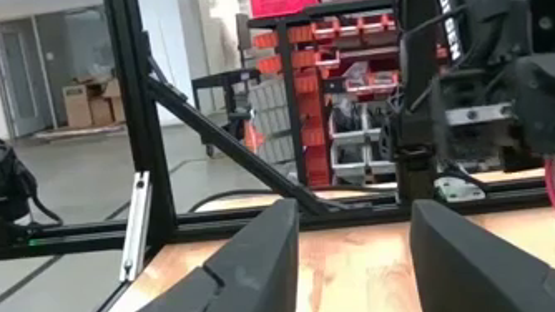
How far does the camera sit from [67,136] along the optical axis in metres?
5.416

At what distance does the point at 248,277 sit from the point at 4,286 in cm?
314.1

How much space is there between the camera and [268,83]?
276.0cm

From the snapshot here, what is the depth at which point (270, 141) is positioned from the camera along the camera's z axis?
2840 mm

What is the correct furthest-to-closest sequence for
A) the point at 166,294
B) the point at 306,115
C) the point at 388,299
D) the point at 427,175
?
1. the point at 306,115
2. the point at 427,175
3. the point at 388,299
4. the point at 166,294

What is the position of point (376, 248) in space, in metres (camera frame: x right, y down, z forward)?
(0.119, 0.109, 0.640)

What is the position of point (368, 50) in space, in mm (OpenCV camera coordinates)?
(442, -513, 2551)

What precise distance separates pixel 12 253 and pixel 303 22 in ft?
6.623

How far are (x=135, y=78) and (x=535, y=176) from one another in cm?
57.3

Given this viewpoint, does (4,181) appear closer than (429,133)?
No

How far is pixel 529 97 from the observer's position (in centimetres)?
29.0

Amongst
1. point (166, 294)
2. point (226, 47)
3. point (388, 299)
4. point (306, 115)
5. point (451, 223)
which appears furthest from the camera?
point (226, 47)

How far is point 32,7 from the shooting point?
5.364 meters

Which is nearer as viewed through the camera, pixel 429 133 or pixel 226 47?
pixel 429 133

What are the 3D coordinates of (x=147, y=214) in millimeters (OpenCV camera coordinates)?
(-171, 77, 720)

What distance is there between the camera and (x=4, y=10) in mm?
5377

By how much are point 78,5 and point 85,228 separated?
16.801 ft

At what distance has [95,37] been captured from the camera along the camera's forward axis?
5381 mm

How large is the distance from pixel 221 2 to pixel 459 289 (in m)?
5.433

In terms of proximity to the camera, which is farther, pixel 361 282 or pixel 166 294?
pixel 361 282

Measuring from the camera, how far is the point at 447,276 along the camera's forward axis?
0.082 m

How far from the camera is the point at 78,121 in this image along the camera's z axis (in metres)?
5.471

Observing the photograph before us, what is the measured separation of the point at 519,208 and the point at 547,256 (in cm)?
14.7
